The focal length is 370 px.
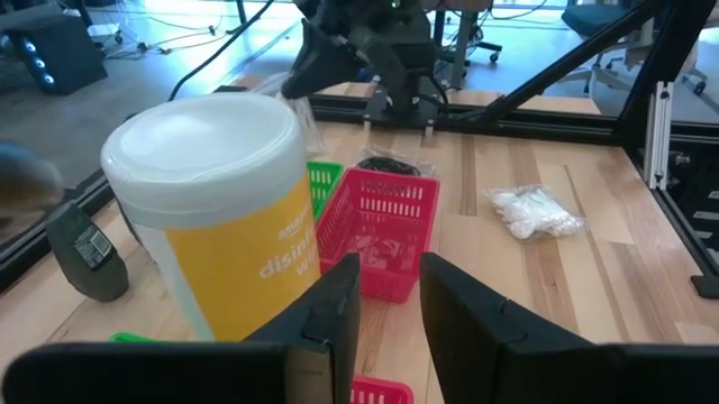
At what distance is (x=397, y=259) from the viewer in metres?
0.413

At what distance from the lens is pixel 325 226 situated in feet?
1.272

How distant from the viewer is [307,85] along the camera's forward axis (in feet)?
1.216

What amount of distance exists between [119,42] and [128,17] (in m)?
0.830

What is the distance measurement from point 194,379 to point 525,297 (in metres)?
0.387

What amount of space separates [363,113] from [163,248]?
0.510 meters

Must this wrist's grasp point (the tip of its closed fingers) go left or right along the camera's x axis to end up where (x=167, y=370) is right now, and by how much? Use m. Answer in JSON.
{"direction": "left", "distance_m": 0.029}

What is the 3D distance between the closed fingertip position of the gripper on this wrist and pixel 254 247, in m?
0.117

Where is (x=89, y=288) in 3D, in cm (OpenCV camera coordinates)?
(-26.5, 8.1, 34.9)

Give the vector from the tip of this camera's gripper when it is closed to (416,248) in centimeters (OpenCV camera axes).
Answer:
(5.3, 3.1, 31.2)

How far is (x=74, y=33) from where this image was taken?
3183 mm

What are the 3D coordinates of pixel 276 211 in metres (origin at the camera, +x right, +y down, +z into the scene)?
(-0.047, 0.003, 0.201)

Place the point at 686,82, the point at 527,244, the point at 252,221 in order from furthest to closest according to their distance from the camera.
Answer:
the point at 686,82 > the point at 527,244 > the point at 252,221

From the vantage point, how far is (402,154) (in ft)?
1.927

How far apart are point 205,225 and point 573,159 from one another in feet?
1.848

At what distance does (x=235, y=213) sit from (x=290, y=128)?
57 millimetres

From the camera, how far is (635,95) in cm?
54.0

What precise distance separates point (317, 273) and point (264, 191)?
0.105 meters

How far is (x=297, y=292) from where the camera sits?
25.1cm

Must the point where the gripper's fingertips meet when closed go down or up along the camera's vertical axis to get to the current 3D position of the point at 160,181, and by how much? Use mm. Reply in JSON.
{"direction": "up", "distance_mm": 30}

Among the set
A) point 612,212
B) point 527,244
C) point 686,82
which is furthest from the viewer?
point 686,82

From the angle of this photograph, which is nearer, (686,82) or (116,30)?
(686,82)

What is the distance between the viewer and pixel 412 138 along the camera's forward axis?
626 mm

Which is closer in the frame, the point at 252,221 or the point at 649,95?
the point at 252,221

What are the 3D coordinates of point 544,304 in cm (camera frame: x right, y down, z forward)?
(18.2, 9.9, 36.1)

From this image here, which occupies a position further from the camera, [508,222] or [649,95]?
[649,95]

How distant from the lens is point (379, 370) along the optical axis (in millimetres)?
314
